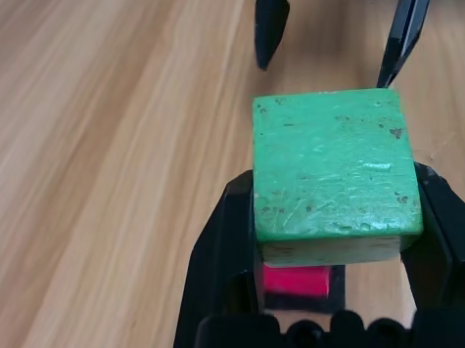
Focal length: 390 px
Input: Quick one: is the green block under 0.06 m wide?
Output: yes
